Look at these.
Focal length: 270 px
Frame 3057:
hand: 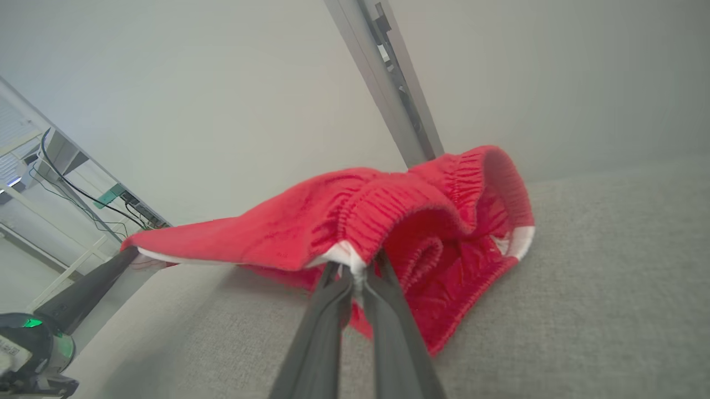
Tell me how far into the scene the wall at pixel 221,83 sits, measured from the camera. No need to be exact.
0.52 m from the camera.
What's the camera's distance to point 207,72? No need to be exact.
Approximately 0.51 m.
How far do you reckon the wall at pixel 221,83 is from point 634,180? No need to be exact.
Roughly 0.60 m in a straight line.
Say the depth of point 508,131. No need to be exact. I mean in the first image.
It's 0.41 m away.
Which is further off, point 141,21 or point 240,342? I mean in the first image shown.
I think point 141,21.
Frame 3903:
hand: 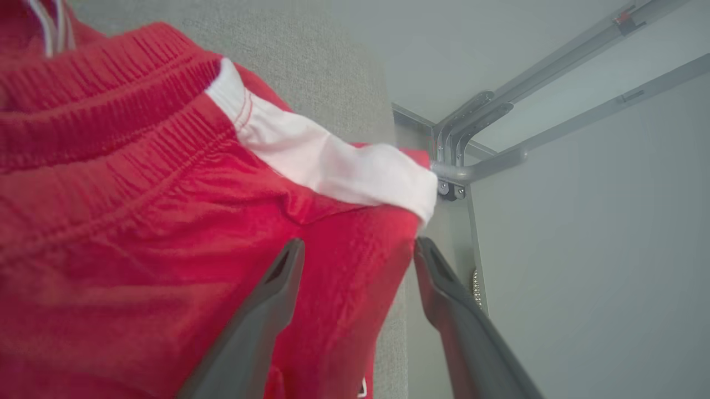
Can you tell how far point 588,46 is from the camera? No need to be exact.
Close to 0.49 m.
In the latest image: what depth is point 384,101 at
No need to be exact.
I'd estimate 0.28 m.
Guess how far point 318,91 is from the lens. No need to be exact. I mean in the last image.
Somewhere near 0.23 m.
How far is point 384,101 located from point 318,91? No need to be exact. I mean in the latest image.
Around 0.08 m.
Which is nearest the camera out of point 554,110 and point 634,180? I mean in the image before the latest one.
Point 634,180 is nearer.
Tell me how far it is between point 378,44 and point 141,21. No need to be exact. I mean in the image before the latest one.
That's roughly 0.44 m.
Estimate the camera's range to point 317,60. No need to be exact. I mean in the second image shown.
Estimated at 0.24 m.
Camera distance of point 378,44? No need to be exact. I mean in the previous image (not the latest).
Somewhere near 0.38 m.
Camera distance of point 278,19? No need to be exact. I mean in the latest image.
Depth: 0.24 m.
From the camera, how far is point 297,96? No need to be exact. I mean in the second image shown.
That's 0.22 m.
